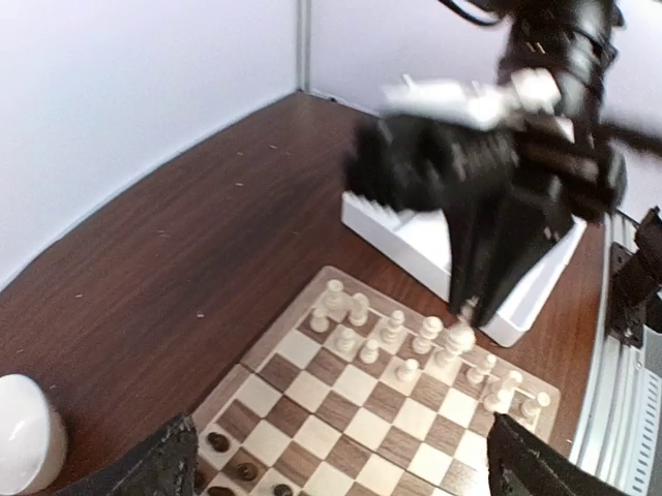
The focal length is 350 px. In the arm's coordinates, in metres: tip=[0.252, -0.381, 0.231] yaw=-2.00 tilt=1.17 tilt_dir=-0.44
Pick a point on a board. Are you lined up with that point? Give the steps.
Board: at (304, 419)
Where the gripper would land if lowered straight down: (333, 489)
Offset right in the picture ≈ -0.025 m
Offset up in the picture ≈ 0.059 m
Picture right, in the arm's axes = (cos(yaw), sin(yaw)) = (cos(-2.00), sin(-2.00)) = (-0.416, -0.909)
Picture up, in the arm's axes = (-sin(yaw), cos(yaw)) = (0.909, -0.416)
Move = offset right × picture right + offset up × picture up = -0.025 × (-0.416, -0.909) + 0.059 × (0.909, -0.416) = (0.064, -0.002) m
Target = tip + move = (0.252, -0.381) + (0.064, -0.002) = (0.316, -0.383) m
Distance to move = √(0.064² + (-0.002)²) = 0.064 m
Lined up (within 0.02 m)? 0.064 ≥ 0.02, so no
